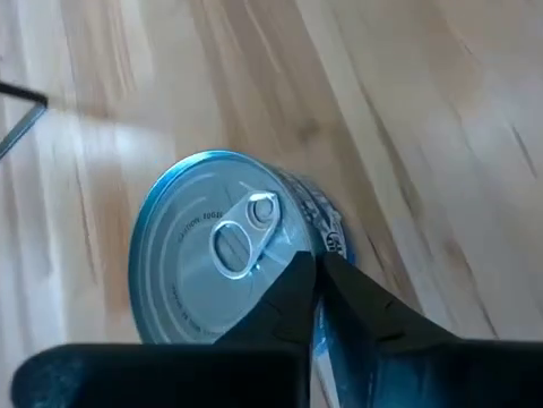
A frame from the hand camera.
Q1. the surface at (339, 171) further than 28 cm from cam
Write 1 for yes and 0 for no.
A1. 0

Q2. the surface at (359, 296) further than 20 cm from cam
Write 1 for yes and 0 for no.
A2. 0

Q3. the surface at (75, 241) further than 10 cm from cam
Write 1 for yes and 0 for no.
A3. 1

